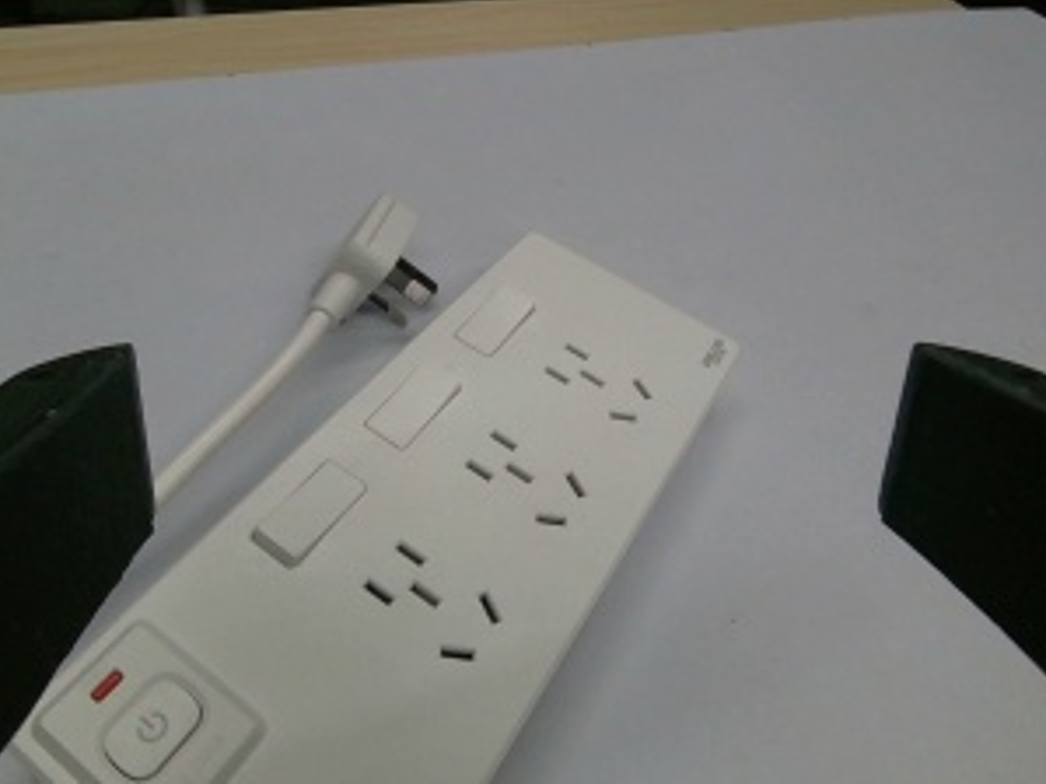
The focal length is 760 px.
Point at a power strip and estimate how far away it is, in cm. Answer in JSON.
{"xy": [337, 649], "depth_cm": 17.0}
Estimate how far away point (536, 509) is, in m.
0.20
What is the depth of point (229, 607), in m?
0.17
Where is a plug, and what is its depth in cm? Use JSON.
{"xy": [369, 271], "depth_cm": 24.4}
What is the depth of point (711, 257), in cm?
32.2
